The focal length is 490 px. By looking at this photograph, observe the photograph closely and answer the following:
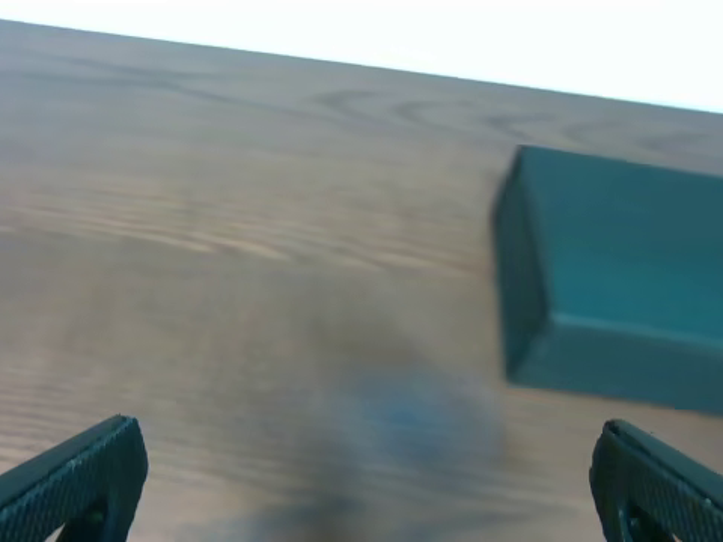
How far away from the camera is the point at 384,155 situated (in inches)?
19.96

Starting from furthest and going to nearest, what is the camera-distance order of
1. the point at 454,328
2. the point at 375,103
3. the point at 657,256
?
the point at 375,103 → the point at 454,328 → the point at 657,256

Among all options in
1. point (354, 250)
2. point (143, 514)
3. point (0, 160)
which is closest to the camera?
point (143, 514)

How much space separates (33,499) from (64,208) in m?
0.409

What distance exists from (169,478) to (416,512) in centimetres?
14.4

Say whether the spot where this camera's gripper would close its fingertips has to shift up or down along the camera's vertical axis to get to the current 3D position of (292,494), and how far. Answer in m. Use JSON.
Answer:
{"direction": "down", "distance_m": 0.096}

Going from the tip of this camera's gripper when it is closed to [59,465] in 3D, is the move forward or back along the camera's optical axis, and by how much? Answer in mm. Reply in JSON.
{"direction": "back", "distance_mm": 23}

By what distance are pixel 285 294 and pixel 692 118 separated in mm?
603

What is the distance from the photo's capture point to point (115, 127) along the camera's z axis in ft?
1.606

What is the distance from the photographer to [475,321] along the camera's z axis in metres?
0.379

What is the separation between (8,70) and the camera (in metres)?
0.535

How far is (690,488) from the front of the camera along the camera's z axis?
0.219 ft

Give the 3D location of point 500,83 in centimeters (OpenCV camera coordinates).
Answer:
(18.3, -24.6, 63.8)

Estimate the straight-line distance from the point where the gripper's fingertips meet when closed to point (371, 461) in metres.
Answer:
0.221

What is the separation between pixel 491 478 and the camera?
302 millimetres

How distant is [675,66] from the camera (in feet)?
2.084

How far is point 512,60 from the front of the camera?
63.8cm

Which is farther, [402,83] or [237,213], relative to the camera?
[402,83]

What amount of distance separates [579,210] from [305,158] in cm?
26.4

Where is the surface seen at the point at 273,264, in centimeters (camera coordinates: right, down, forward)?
(-7.1, -0.5, 39.5)

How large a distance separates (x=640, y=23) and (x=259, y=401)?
0.637 metres

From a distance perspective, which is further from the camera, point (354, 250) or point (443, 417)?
point (354, 250)

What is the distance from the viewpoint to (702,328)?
285mm

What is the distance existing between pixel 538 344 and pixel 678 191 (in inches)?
7.47

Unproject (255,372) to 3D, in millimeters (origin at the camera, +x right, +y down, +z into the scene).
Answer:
(-71, 69, 330)

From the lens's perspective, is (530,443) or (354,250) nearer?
(530,443)

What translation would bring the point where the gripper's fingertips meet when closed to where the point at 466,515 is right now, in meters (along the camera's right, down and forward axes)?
(0.062, 0.110, 0.190)
